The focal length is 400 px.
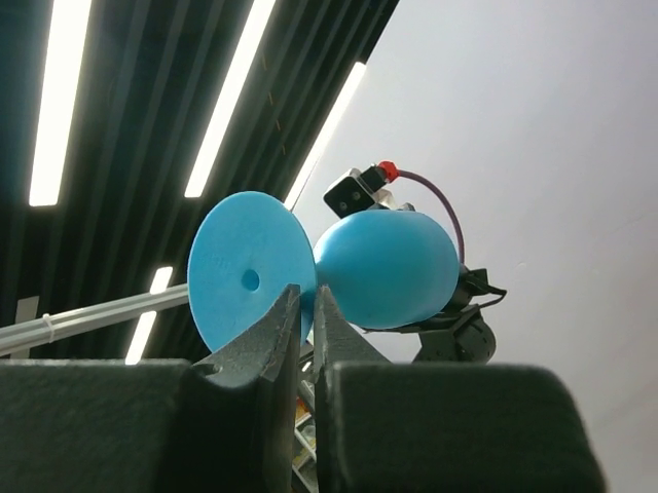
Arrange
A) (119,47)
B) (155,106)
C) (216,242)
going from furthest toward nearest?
(155,106) > (119,47) > (216,242)

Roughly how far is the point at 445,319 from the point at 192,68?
1.816 m

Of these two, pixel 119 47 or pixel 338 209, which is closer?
pixel 338 209

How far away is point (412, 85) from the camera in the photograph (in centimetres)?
72.7

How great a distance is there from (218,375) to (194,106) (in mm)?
2081

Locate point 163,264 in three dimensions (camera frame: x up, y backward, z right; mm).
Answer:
(-124, -2417, -982)

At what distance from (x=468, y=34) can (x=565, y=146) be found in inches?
9.59

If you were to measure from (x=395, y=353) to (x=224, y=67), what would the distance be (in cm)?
166.8

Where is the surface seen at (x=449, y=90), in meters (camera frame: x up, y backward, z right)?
(0.265, -0.689, 0.214)

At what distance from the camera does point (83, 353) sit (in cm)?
248.6

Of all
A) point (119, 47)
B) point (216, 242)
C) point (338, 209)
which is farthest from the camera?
point (119, 47)

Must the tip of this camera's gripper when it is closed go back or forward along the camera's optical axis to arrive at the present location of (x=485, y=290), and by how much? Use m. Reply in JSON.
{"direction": "forward", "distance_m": 0.260}

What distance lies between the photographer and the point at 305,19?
2.097 m

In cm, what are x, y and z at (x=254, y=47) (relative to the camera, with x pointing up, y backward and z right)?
(97.3, -197.0, -35.5)

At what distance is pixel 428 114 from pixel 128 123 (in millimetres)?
1544

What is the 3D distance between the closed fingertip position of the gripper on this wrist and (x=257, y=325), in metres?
0.047

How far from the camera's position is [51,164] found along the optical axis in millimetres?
1578

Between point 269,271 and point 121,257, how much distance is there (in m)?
2.309

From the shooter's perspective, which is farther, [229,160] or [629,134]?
[229,160]

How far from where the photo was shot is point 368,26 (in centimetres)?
244.8

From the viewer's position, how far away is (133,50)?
1.573m

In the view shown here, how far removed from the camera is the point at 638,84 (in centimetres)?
54.1

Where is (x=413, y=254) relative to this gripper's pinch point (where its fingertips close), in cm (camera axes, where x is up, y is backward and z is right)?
(1.4, -7.4, 5.5)

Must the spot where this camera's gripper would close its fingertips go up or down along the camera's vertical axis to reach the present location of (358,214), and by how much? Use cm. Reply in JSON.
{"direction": "up", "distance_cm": 3.7}

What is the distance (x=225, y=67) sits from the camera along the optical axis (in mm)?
1930

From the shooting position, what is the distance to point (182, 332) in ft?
10.257
